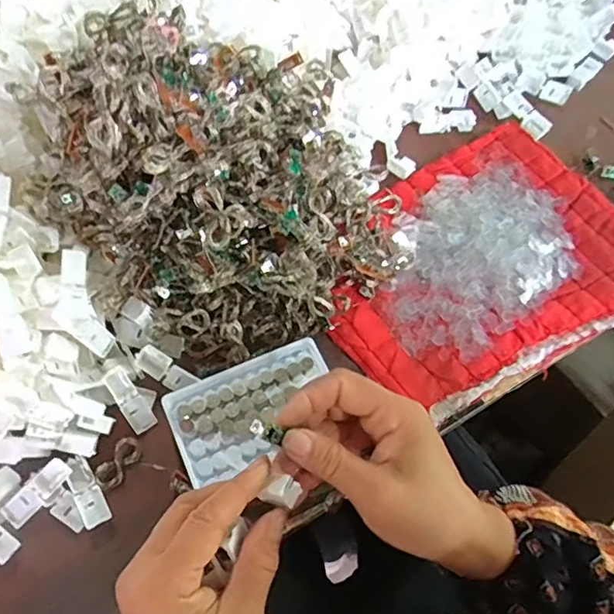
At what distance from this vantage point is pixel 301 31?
545mm

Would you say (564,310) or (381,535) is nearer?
(381,535)

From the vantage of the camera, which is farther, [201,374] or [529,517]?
[201,374]

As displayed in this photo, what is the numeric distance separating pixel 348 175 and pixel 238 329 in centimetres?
19.2

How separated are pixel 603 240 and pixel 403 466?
1.196ft

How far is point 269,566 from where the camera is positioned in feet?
0.913

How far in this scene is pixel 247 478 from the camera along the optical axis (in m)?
0.289

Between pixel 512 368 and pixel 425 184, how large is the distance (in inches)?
7.81

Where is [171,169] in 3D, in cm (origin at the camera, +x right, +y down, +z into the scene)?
(-10.0, -10.0, 40.0)

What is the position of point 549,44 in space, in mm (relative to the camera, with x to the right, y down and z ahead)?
(264, -286, 625)

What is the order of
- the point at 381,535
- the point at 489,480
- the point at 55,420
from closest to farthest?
1. the point at 381,535
2. the point at 55,420
3. the point at 489,480

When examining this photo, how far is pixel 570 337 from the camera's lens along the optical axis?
1.585 feet

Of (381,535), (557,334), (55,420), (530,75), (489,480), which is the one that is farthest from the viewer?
(530,75)

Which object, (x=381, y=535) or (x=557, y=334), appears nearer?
(x=381, y=535)

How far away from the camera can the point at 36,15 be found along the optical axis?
460mm

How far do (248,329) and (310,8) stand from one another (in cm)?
32.4

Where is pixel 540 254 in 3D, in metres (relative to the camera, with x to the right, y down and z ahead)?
(0.213, -0.047, 0.514)

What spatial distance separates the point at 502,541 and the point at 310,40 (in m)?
0.475

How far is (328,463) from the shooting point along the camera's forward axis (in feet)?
0.936

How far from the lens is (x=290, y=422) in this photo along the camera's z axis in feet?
0.960

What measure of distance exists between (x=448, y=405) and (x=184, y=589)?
270 mm

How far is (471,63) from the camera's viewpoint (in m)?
0.600

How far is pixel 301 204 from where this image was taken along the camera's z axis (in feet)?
1.523
